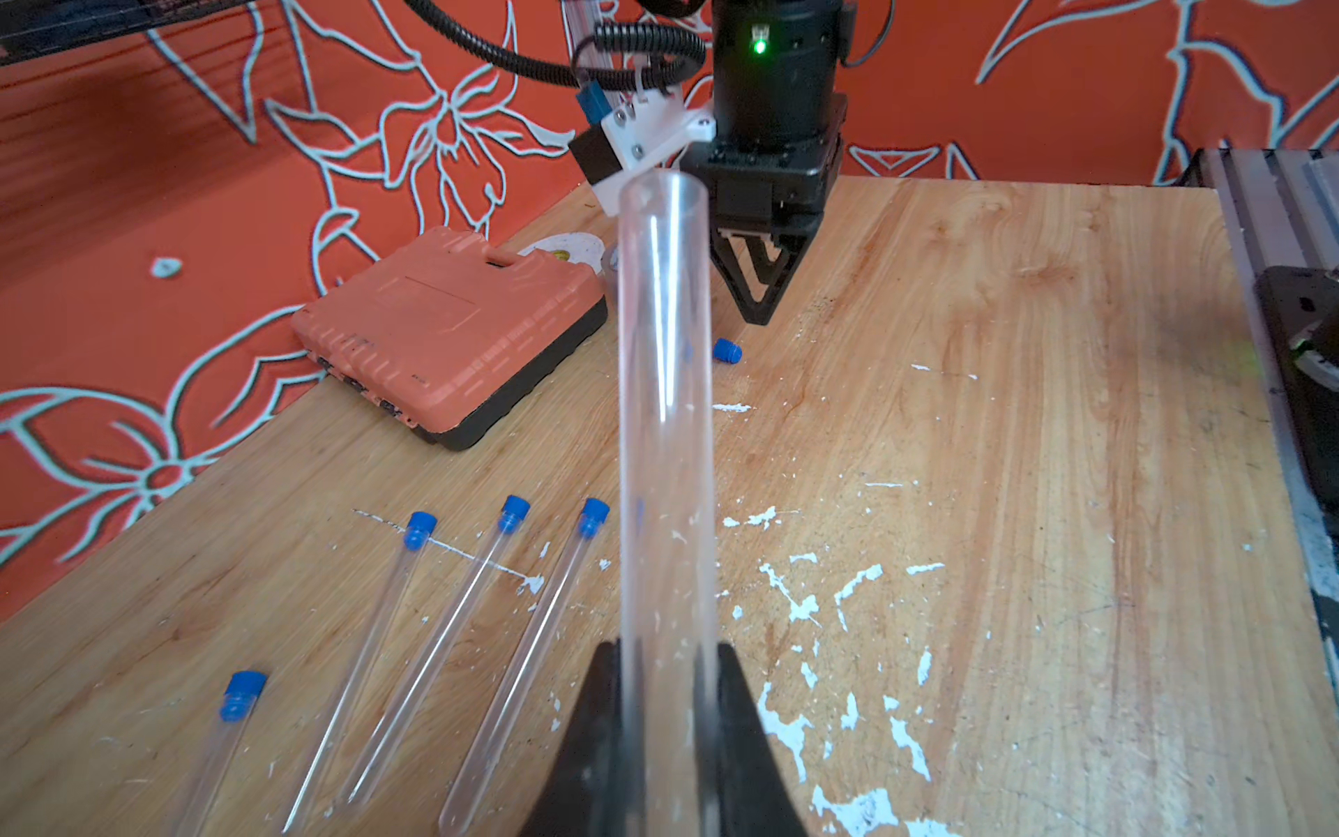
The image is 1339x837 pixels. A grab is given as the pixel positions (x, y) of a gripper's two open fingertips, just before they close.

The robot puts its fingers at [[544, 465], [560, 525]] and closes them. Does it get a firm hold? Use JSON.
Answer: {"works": false, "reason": "misses"}

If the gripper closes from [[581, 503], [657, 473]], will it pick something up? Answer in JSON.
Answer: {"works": false, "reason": "slips"}

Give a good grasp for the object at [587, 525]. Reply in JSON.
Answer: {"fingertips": [[579, 487], [613, 557]]}

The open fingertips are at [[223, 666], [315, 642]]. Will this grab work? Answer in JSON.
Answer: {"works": false, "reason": "misses"}

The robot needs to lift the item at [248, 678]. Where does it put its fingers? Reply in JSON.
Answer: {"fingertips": [[216, 707], [287, 685]]}

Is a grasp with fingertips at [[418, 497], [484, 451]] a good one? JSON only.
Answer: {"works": false, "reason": "misses"}

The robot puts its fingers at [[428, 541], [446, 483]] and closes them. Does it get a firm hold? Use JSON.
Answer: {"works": false, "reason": "finger_hits_object"}

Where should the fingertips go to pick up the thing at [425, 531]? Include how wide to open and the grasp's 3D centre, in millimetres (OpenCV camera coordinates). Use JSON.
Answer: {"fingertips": [[386, 562], [460, 508]], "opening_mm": 54, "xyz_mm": [-174, 83, 322]}

